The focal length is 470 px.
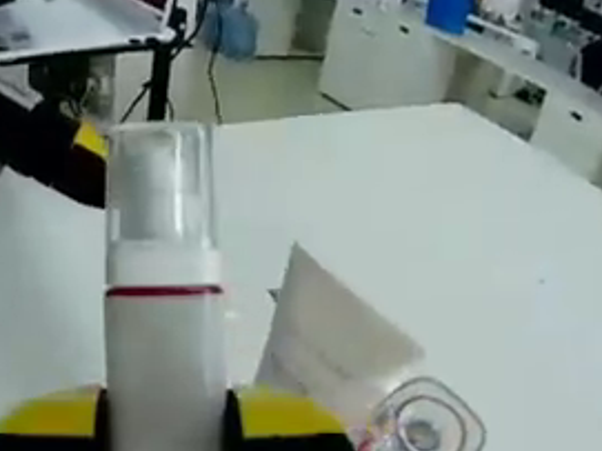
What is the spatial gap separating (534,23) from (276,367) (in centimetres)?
502.0

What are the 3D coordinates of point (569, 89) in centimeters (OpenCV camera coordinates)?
(158.6, -69.2, 227.1)

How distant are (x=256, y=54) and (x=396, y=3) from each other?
4.291 feet

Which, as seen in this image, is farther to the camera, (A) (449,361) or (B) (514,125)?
(B) (514,125)

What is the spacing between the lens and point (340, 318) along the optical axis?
148 millimetres

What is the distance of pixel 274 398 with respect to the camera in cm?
10.1

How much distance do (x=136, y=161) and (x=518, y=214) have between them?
70.4 centimetres

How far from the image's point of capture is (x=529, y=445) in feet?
1.094

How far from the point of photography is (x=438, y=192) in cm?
67.9

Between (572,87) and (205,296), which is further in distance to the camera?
(572,87)

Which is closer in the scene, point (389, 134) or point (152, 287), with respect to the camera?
point (152, 287)

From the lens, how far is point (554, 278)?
56.1 centimetres

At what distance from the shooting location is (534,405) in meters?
0.373

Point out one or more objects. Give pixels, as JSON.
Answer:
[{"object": "clear-capped white bottle", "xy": [163, 318]}]

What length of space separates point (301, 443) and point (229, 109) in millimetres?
2631

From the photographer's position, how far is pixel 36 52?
1.479 ft

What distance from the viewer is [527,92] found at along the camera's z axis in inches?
160.25

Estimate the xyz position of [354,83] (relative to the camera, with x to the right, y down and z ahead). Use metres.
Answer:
(0.367, -0.887, 2.882)
